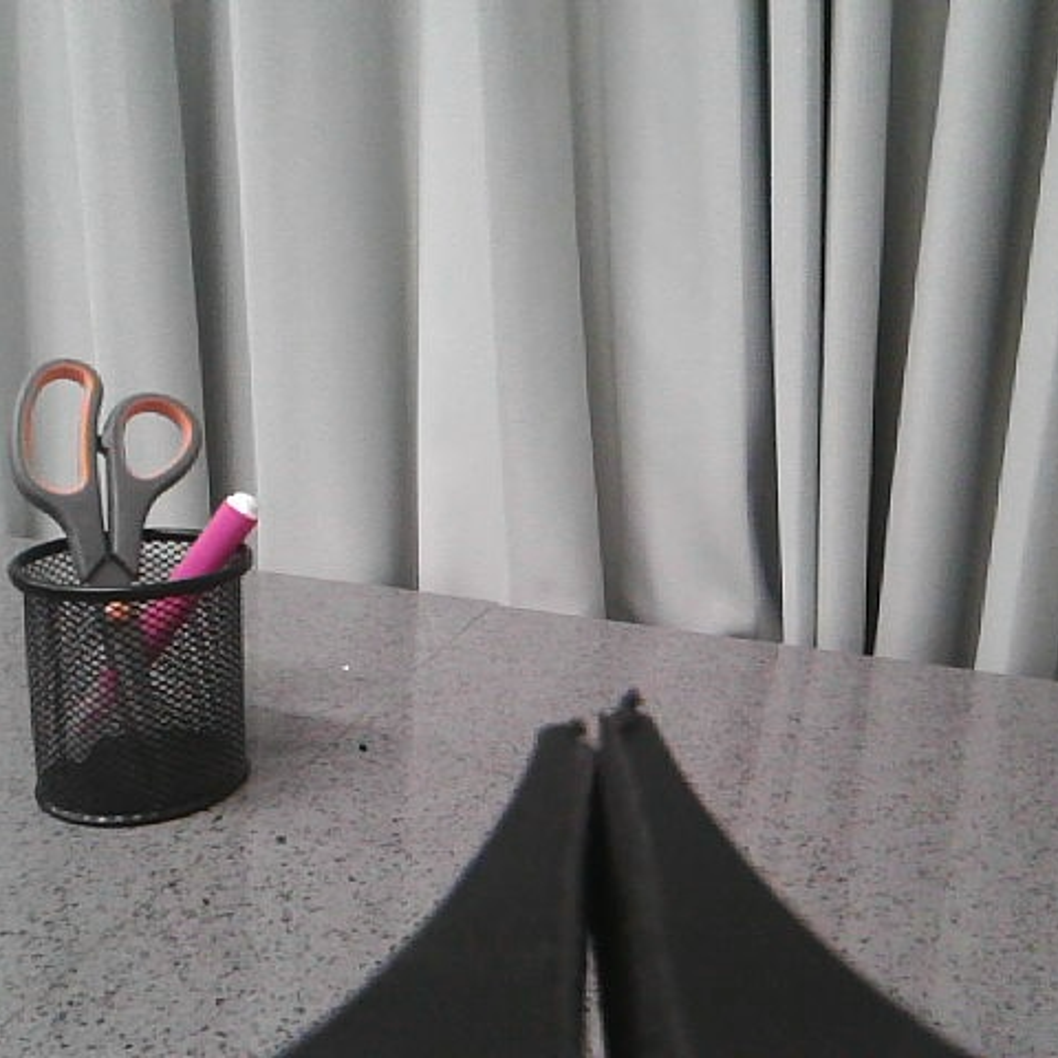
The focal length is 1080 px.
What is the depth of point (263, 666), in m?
0.59
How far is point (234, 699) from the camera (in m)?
0.46
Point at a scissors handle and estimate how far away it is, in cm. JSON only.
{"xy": [135, 494], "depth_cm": 47.9}
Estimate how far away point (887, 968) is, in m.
0.36
